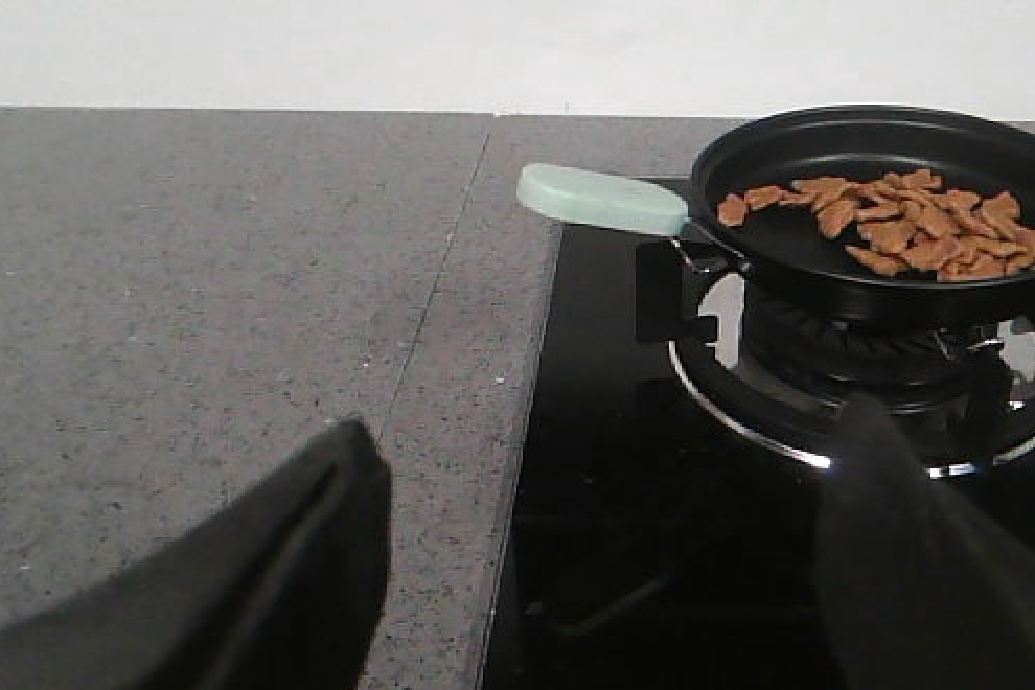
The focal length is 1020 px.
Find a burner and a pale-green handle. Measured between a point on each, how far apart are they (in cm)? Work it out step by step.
Burner: pixel (975, 396), depth ≈ 37.7 cm
Pale-green handle: pixel (563, 193), depth ≈ 35.0 cm
Gap in the image plane ≈ 16.6 cm
Depth gap = 37.7 - 35.0 = 2.7 cm
Distance = √(gap in the image plane² + depth gap²) = √(16.6² + 2.7²) = 16.8 cm
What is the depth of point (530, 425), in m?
0.423
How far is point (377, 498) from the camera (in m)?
0.110
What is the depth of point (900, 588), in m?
0.101
